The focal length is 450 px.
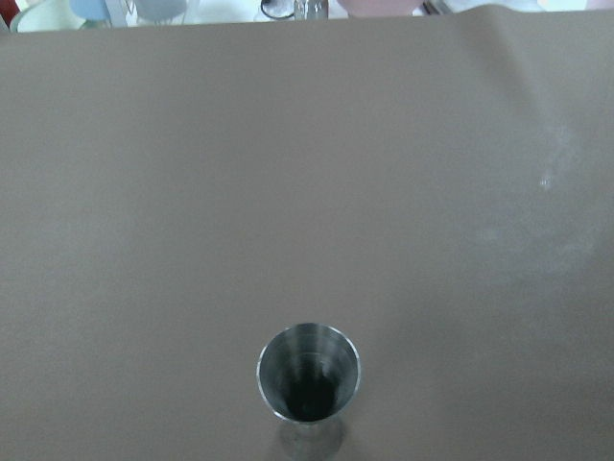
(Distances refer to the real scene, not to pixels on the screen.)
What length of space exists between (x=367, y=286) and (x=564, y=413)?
6.26 inches

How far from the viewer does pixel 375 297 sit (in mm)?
354

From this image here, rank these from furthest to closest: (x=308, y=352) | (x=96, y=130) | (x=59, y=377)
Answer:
(x=96, y=130) > (x=59, y=377) > (x=308, y=352)

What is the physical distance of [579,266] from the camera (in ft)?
1.20

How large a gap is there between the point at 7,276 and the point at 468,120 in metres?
0.46

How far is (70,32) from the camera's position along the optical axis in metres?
0.59

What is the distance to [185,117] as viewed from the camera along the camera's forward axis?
1.602 feet

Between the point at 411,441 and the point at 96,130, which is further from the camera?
the point at 96,130

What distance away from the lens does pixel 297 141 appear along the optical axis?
18.20 inches

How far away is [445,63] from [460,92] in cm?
5.5

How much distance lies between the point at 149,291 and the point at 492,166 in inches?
13.23

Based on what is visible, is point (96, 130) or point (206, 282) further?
point (96, 130)

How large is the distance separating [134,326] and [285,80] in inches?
12.83

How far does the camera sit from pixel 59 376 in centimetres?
32.2

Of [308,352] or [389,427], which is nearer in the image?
[308,352]

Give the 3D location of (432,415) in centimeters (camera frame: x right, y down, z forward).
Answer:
(8.4, 12.3, 30.1)

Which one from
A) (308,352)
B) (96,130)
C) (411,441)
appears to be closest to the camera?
(308,352)

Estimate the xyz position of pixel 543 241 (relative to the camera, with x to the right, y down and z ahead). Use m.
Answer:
(0.202, 0.007, 0.382)

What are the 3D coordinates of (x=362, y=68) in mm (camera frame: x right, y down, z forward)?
(65, -196, 533)

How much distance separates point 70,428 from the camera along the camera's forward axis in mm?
301

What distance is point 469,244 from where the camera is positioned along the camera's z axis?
0.38 m

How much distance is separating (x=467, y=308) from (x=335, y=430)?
0.452ft

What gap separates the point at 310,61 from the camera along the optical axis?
543mm
